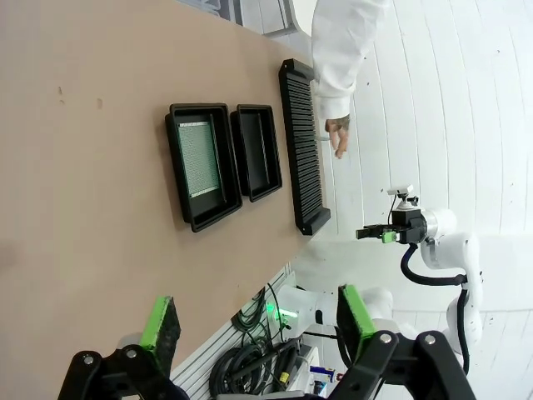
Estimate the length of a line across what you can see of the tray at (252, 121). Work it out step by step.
Physical span ≈ 18.8 cm
Edge pixels: (250, 105), (262, 197)
Apparent span = √((262 - 250)² + (197 - 105)²) = 93 px
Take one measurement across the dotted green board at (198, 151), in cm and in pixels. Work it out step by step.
Physical span ≈ 11.8 cm
Edge pixels: (193, 122), (206, 192)
Apparent span = √((206 - 193)² + (192 - 122)²) = 71 px
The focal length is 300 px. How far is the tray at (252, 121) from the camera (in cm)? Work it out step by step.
Distance = focal length · physical span / apparent span = 300 · 18.8 / 93 = 60.6 cm
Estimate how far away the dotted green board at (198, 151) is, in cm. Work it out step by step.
Distance = focal length · physical span / apparent span = 300 · 11.8 / 71 = 49.9 cm
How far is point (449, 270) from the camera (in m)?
1.65
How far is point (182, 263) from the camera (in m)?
0.45
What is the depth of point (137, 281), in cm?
37.0
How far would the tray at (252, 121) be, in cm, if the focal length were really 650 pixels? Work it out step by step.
Distance = focal length · physical span / apparent span = 650 · 18.8 / 93 = 131.4 cm
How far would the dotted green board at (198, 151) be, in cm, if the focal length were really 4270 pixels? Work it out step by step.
Distance = focal length · physical span / apparent span = 4270 · 11.8 / 71 = 709.7 cm
